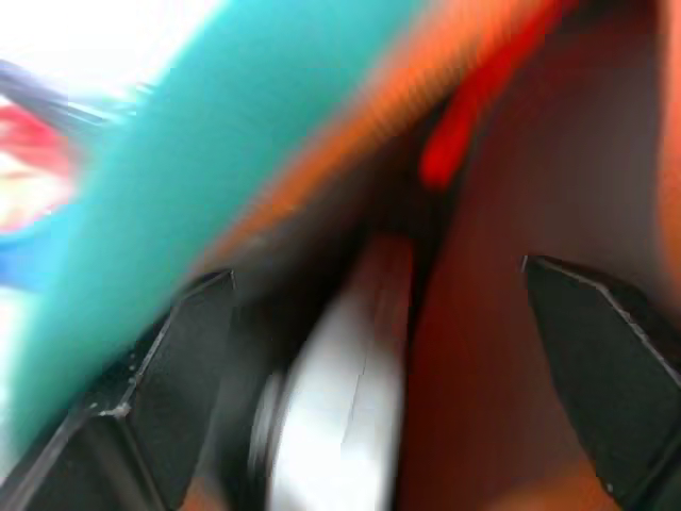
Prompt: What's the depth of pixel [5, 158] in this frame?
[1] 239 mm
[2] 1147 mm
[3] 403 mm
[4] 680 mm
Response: 3

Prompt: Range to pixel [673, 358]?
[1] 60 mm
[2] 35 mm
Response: 1

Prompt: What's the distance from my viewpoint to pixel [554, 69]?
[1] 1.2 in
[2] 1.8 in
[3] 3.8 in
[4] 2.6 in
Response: 3

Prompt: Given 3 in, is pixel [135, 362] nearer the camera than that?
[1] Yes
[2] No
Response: 1

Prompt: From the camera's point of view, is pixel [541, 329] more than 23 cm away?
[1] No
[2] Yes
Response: 1

